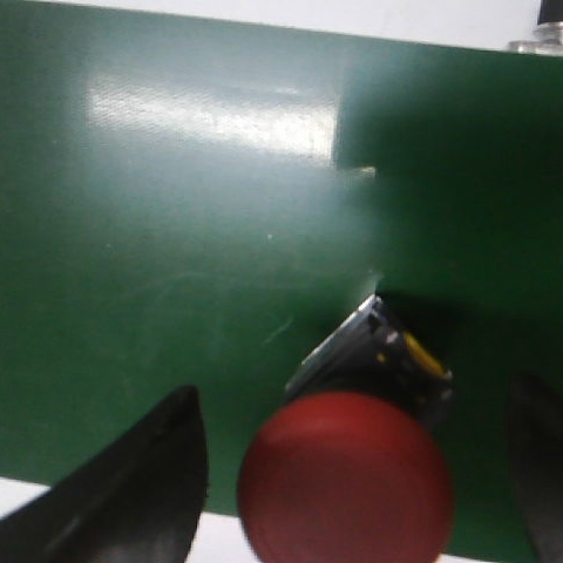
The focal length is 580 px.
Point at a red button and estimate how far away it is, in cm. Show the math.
Position in the image: (344, 481)
Endpoints: (239, 477), (448, 477)
Apparent size = 448 − 239 = 209 px
Real size ≈ 3.9 cm
Distance from the camera = focal length × real size / apparent size = 580 × 3.9 / 209 = 10.8 cm
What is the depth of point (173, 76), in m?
0.166
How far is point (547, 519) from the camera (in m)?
0.096
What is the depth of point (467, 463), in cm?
17.6
